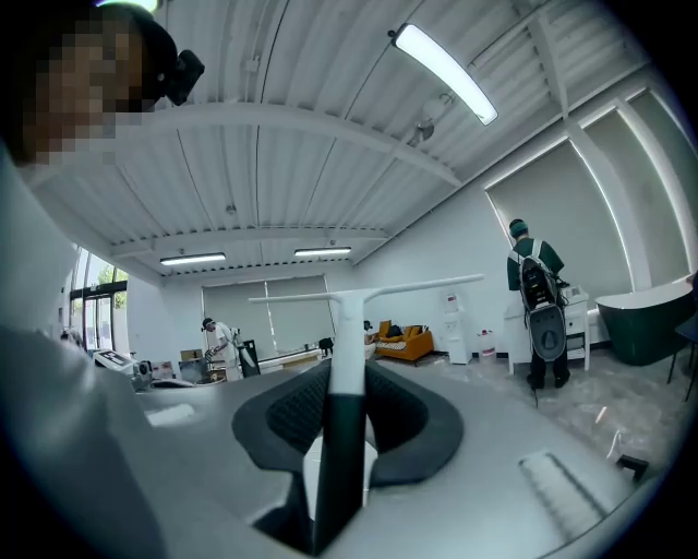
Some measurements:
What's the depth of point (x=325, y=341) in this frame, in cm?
~458 centimetres
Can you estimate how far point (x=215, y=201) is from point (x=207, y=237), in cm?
~82 centimetres
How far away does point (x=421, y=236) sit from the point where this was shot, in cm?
~314 centimetres
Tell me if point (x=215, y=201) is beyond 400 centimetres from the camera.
no
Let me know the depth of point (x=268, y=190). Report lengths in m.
~1.82 metres
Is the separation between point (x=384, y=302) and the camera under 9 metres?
yes
